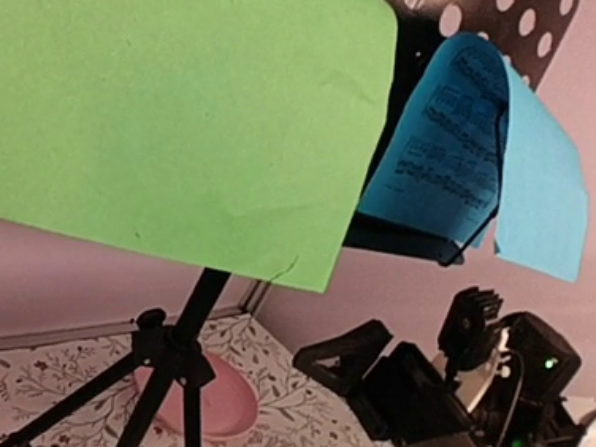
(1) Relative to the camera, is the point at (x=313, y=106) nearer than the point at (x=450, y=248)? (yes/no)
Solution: Yes.
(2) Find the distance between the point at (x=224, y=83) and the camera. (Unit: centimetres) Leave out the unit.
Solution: 16.3
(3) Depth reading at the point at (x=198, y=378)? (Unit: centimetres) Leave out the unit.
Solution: 38.8
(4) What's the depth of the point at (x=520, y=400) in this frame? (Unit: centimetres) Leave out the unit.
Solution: 40.0
